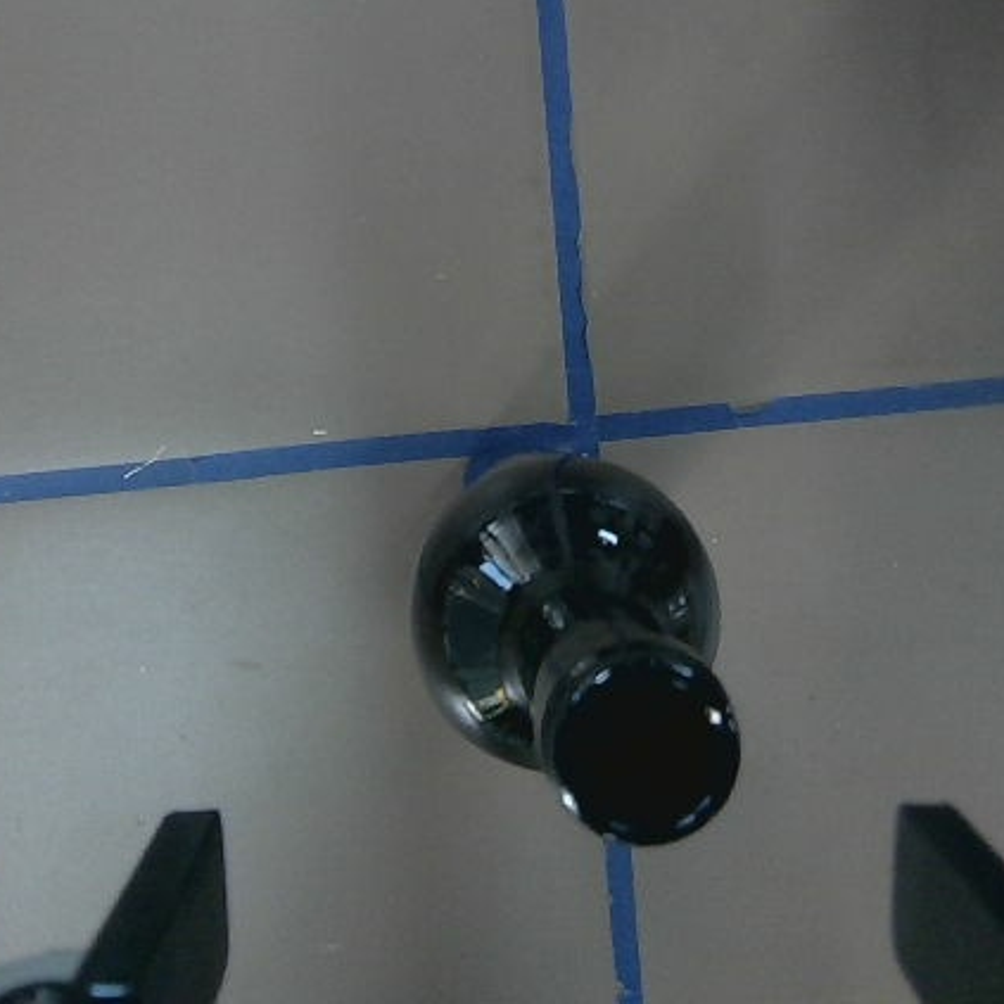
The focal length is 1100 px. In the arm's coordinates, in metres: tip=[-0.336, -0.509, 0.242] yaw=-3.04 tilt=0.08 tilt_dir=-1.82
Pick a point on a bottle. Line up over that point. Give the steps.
Bottle: pixel (563, 589)
Going straight down, the gripper lands at: (516, 700)
Error right in the image ≈ 0.009 m
Error up in the image ≈ 0.025 m
Image right, in the arm's axes = (cos(yaw), sin(yaw)) = (cos(-3.04), sin(-3.04)) = (-0.995, -0.101)
Image up, in the arm's axes = (-sin(yaw), cos(yaw)) = (0.101, -0.995)
Move = error right × image right + error up × image up = 0.009 × (-0.995, -0.101) + 0.025 × (0.101, -0.995) = (-0.006, -0.026) m
Target = tip + move = (-0.336, -0.509) + (-0.006, -0.026) = (-0.342, -0.535) m
Length of the move = √((-0.006)² + (-0.026)²) = 0.027 m
Lined up before moving (within 0.02 m)? 0.027 ≥ 0.02, so no
